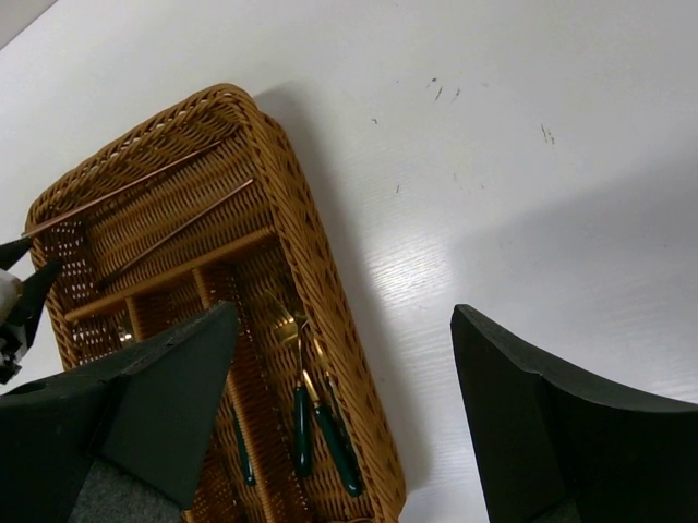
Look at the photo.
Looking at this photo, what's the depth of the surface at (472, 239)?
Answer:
33.1 centimetres
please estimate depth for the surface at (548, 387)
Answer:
7.7 centimetres
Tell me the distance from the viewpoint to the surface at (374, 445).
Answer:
31.6 centimetres
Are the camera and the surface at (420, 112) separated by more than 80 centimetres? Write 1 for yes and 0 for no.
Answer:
0
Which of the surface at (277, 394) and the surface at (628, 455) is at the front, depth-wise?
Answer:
The surface at (628, 455)
